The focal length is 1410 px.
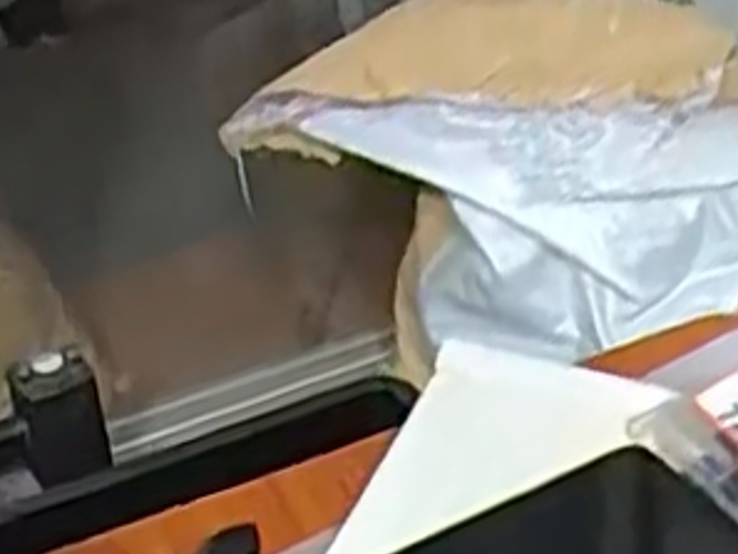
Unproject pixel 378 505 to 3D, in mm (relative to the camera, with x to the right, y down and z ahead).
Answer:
(4, 84, 515)

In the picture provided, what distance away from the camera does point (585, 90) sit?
3.676ft

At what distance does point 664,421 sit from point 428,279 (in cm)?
71.1

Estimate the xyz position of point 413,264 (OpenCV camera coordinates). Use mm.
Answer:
(40, -11, 1288)

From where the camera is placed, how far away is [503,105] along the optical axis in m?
1.114

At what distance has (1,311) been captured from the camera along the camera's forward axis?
1.229 metres

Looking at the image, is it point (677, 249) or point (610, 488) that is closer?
point (610, 488)

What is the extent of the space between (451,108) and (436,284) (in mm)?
163

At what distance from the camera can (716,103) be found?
1118 millimetres

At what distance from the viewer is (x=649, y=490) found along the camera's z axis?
520 mm

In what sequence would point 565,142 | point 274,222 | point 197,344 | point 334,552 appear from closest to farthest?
1. point 334,552
2. point 565,142
3. point 274,222
4. point 197,344

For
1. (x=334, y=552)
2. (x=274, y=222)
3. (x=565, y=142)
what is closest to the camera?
(x=334, y=552)

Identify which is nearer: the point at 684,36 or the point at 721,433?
the point at 721,433

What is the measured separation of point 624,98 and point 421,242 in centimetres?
23.9

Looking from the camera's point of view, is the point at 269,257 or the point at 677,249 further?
the point at 269,257

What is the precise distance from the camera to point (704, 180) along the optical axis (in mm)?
1118

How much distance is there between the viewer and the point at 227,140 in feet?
3.878

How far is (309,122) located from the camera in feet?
3.756

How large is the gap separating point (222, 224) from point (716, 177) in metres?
0.459

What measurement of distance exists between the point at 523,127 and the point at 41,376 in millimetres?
445

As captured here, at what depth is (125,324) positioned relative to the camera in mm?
1502

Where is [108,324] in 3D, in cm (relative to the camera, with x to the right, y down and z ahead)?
(-28.1, 5.1, 150.9)

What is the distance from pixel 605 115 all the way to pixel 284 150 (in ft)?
0.874
